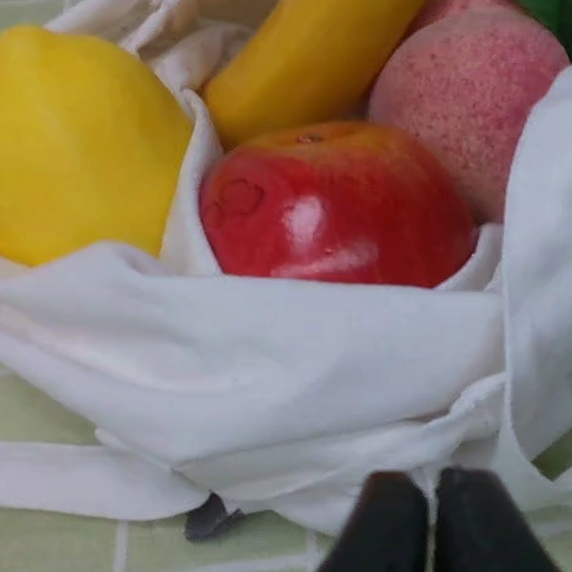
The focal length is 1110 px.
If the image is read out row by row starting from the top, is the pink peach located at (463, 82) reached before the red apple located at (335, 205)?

Yes.

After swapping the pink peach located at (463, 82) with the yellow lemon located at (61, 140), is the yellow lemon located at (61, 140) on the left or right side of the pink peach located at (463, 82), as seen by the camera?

Right.

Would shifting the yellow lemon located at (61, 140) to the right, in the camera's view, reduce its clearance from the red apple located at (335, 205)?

Yes.

